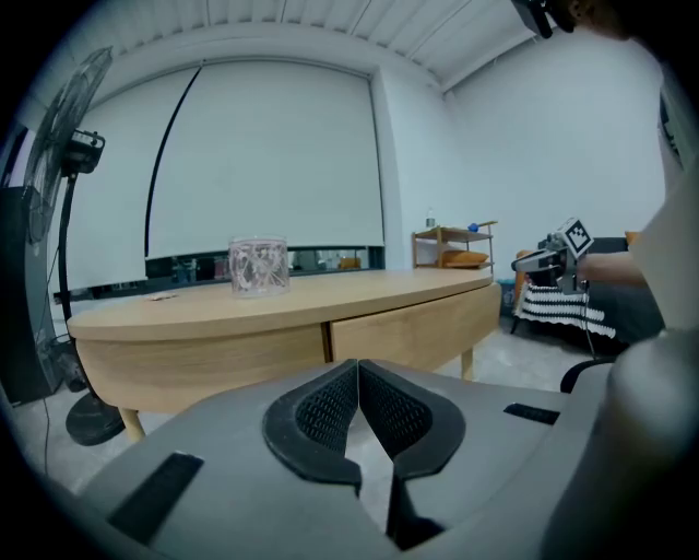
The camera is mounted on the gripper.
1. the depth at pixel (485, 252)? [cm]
140.4 cm
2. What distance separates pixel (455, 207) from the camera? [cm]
132.1 cm
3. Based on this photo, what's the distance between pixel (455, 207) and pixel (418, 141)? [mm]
680 mm
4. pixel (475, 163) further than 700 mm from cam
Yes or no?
Yes
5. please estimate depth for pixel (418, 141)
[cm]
112.4 cm
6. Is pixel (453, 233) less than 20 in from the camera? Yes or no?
No
